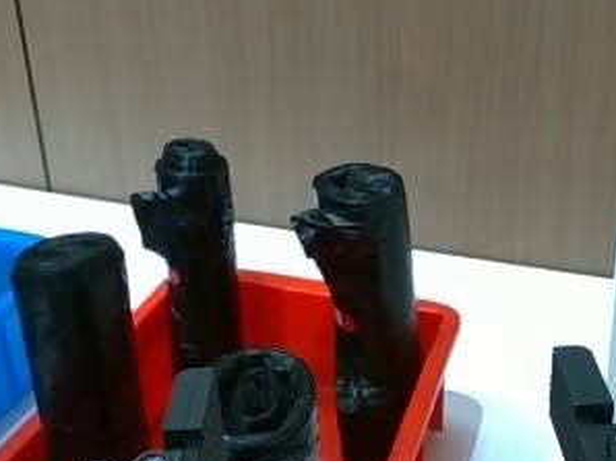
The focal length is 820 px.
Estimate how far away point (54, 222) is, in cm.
71.9
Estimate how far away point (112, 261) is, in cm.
33.5
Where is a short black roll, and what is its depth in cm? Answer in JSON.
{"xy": [69, 282], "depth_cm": 32.4}
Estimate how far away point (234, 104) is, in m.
0.68
